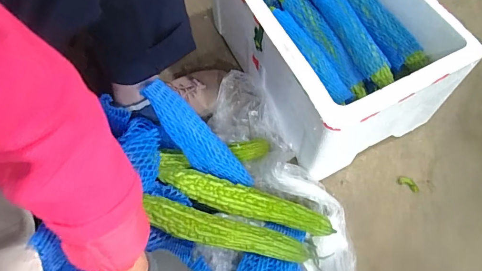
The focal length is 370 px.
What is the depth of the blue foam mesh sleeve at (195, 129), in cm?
59.6
